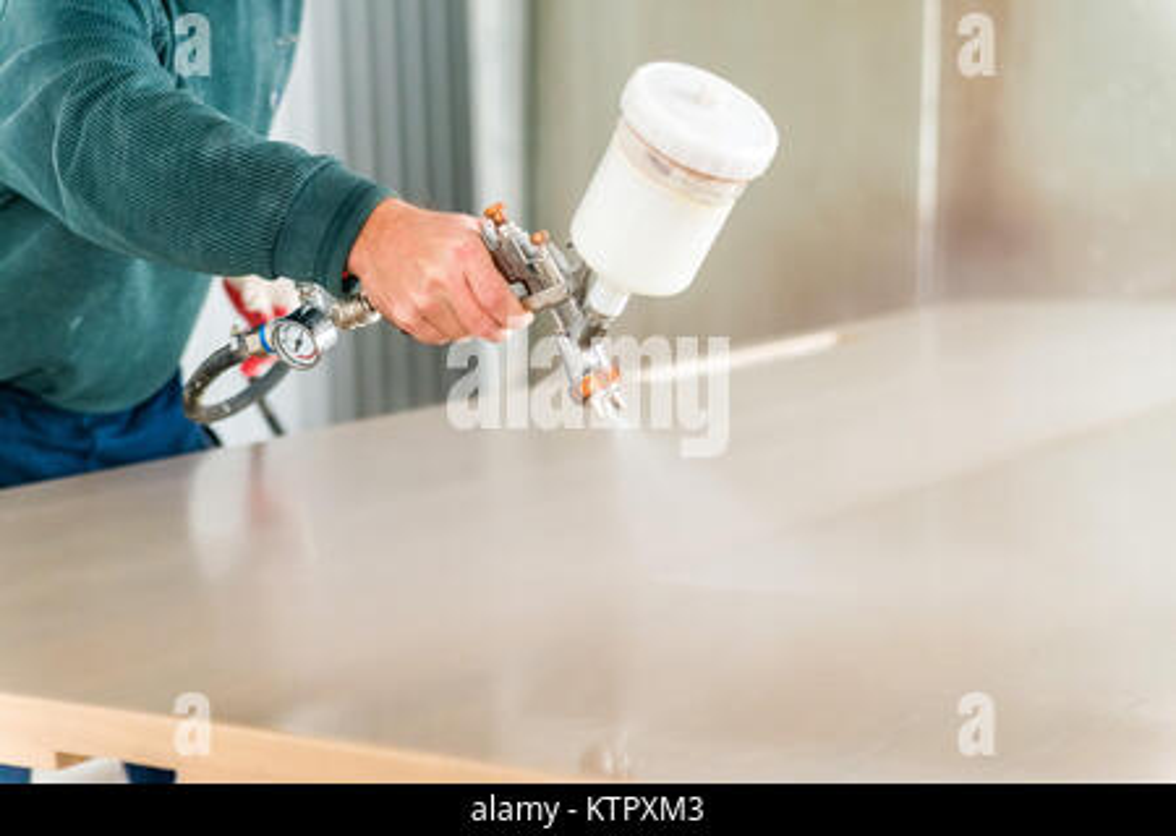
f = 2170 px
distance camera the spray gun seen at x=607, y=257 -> 1.27 meters.
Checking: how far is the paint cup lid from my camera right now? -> 1.21 meters.
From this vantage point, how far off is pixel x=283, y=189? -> 1.29 meters.
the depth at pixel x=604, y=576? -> 1.41 meters.
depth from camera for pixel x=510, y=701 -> 1.19 meters.
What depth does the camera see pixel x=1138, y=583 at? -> 1.39 meters.
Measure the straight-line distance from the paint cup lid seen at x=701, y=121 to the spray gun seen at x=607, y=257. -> 0.10 meters.
